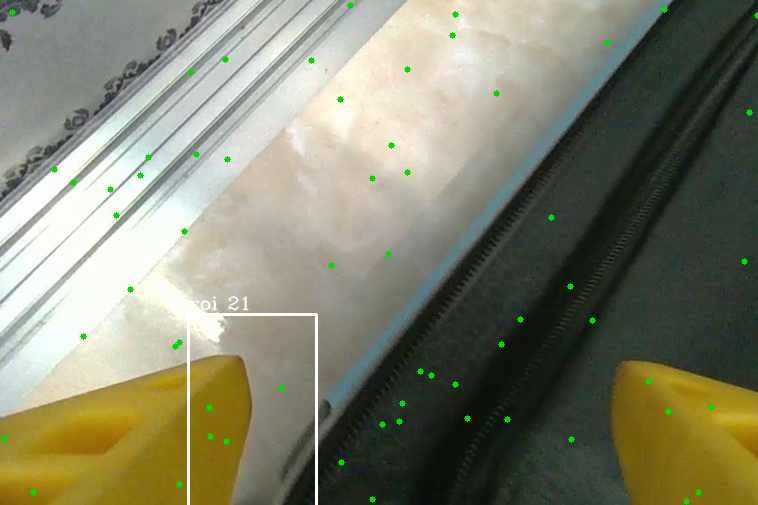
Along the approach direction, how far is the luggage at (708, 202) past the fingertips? approx. 9.0 cm
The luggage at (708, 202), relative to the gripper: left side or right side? right
